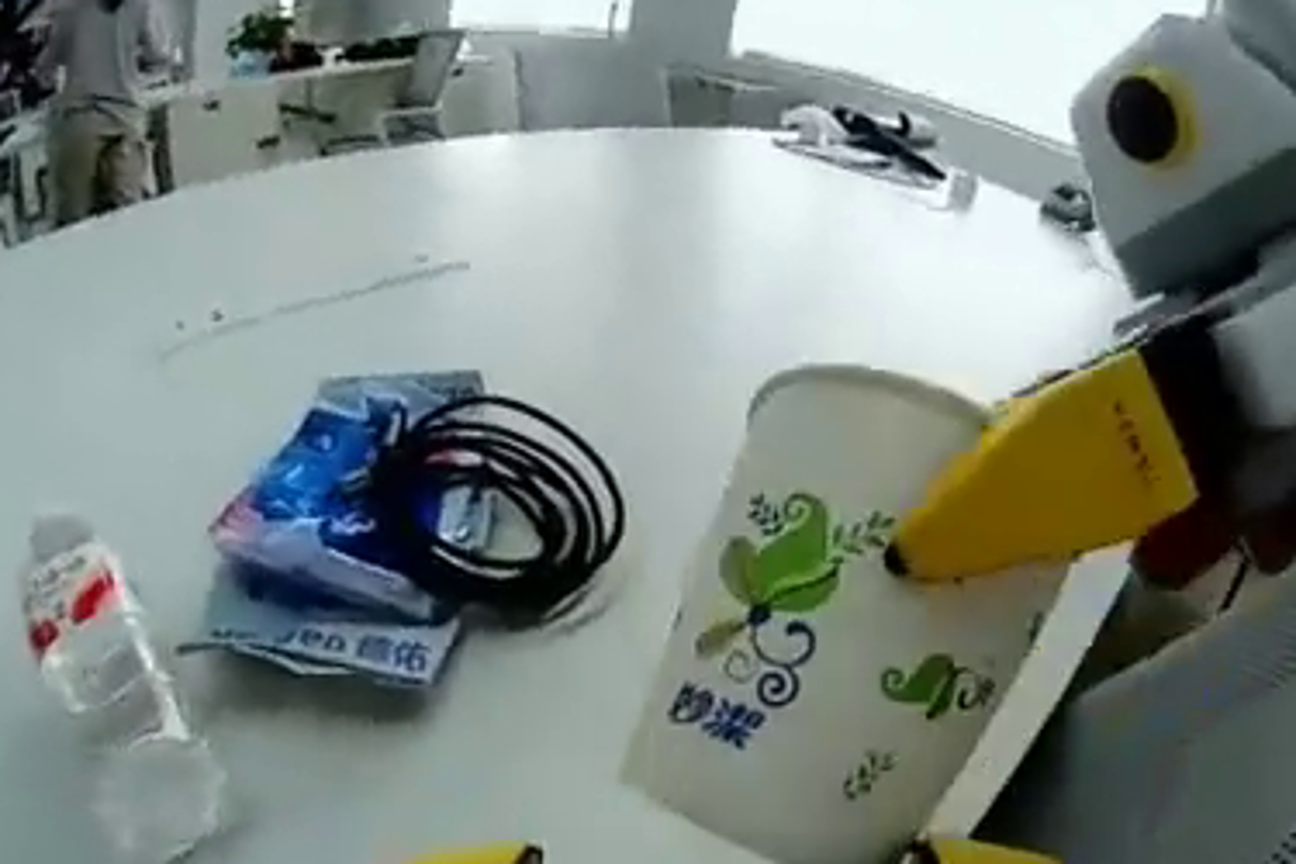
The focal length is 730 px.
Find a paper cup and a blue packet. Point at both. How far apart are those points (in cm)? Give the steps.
Paper cup: at (824, 689), depth ≈ 10.6 cm
Blue packet: at (295, 527), depth ≈ 24.4 cm
Difference in the image plane ≈ 18.1 cm
Depth difference = 24.4 − 10.6 = 13.8 cm
Distance = √(difference in the image plane² + depth difference²) = √(18.1² + 13.8²) = 22.8 cm
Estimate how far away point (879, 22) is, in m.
2.13
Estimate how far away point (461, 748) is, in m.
0.24
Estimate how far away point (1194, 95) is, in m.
0.12
